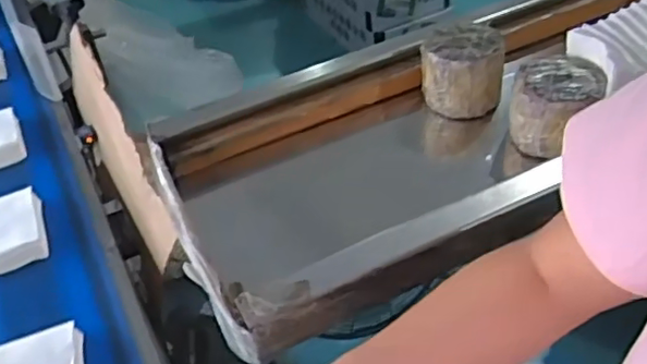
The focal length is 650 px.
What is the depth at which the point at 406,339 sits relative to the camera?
435mm

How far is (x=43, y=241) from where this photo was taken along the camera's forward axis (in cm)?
69.3

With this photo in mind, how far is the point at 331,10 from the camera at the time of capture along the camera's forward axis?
2.70 meters

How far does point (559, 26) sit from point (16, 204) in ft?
2.30

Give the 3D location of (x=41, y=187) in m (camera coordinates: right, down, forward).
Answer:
(-0.340, 0.007, 0.790)

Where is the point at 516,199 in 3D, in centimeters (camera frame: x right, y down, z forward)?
(16.9, 1.6, 57.1)

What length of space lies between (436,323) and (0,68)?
2.747 feet

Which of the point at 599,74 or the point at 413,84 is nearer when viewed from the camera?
the point at 599,74

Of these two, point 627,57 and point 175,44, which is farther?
point 175,44

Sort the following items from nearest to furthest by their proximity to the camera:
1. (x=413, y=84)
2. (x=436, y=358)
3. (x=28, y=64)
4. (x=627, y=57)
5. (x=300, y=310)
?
(x=436, y=358) < (x=300, y=310) < (x=627, y=57) < (x=413, y=84) < (x=28, y=64)

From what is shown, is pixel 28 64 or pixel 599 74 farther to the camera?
pixel 28 64

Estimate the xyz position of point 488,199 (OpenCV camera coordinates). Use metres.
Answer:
(0.145, 0.016, 0.575)

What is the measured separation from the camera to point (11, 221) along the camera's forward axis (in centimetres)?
71.9

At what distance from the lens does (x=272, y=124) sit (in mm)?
743

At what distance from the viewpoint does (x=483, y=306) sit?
42.9 cm

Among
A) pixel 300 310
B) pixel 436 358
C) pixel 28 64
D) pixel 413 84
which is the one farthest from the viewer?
pixel 28 64

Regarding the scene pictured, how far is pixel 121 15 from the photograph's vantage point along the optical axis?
1.27 meters

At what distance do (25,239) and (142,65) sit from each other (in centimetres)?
69.4

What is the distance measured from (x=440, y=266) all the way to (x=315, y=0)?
2.46 metres

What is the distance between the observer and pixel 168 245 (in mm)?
659

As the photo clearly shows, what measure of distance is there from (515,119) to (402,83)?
16.5cm

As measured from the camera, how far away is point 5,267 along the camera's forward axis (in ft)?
2.26

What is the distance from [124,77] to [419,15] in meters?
1.41
